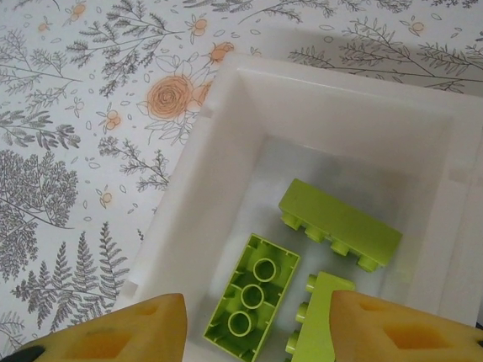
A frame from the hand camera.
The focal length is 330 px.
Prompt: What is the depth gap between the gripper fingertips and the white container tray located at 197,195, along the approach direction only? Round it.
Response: 7 centimeters or so.

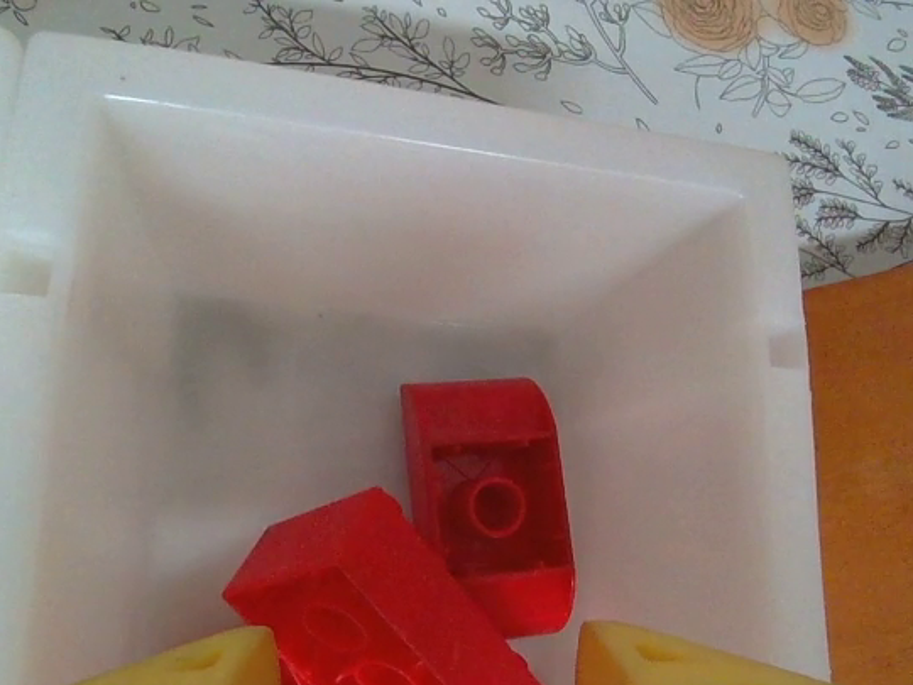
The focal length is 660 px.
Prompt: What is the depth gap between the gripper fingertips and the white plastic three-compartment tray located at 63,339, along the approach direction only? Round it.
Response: 1 centimeter or so.

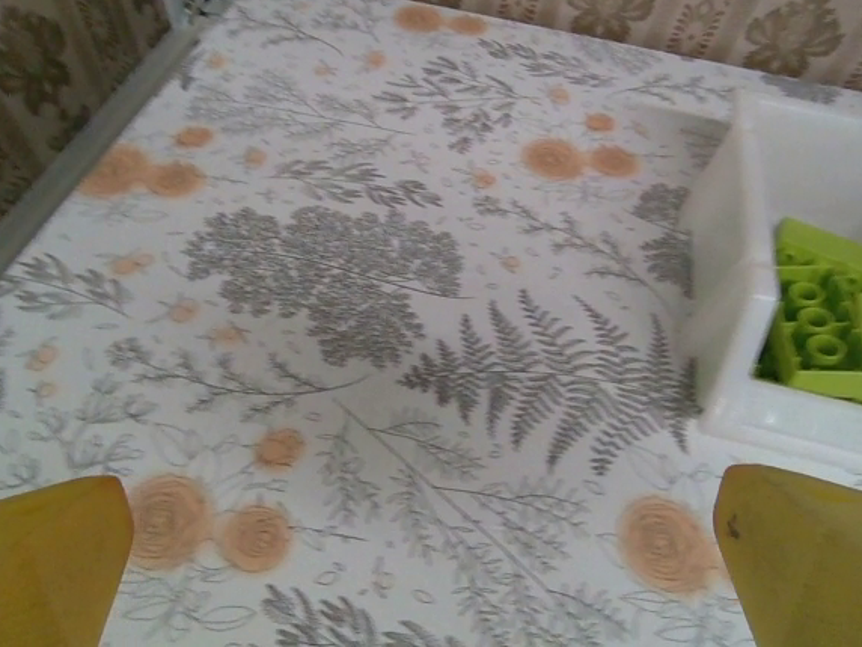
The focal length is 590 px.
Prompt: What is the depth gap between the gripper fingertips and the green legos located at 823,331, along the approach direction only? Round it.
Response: 16 centimeters or so.

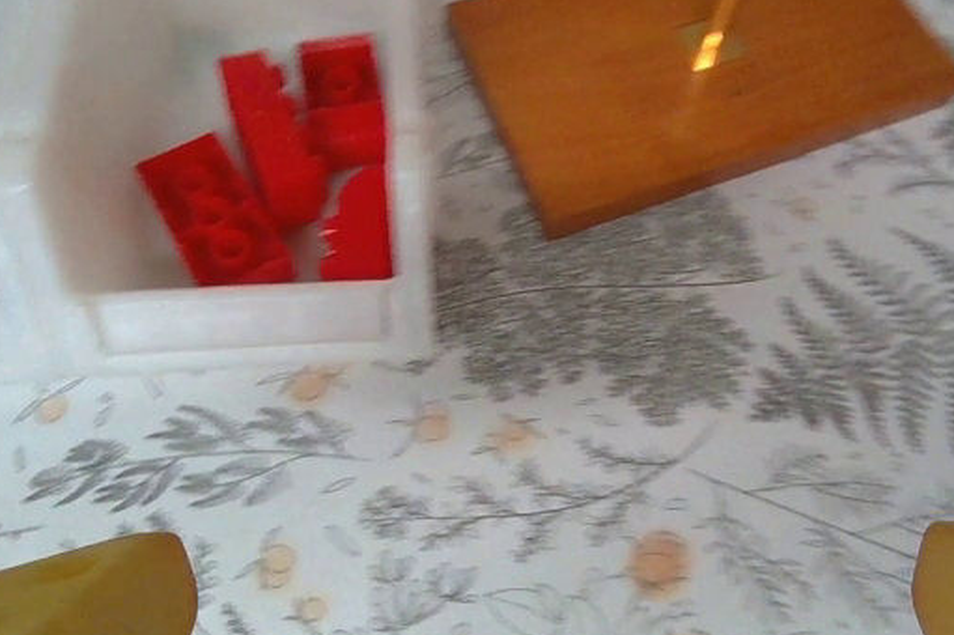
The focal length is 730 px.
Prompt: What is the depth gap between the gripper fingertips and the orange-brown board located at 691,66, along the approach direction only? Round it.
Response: 26 centimeters or so.

